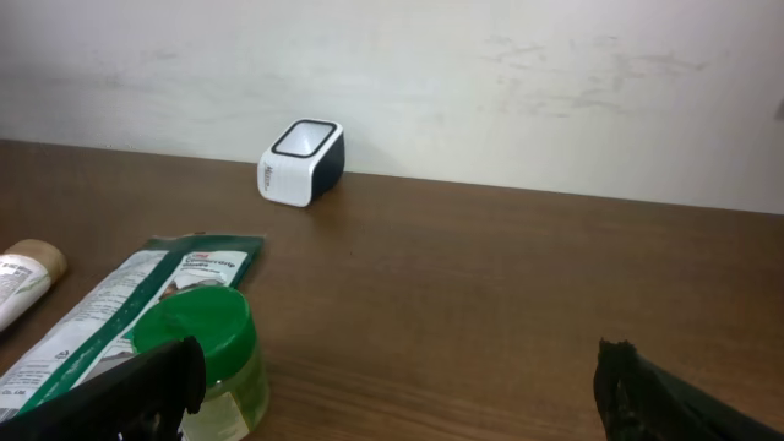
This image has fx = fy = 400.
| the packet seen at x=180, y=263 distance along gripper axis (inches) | 11 |
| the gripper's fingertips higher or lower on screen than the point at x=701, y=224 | lower |
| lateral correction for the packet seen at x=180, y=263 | left |
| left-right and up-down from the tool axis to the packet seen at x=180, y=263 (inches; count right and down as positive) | [-8, 5] |
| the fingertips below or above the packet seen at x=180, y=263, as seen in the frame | below |
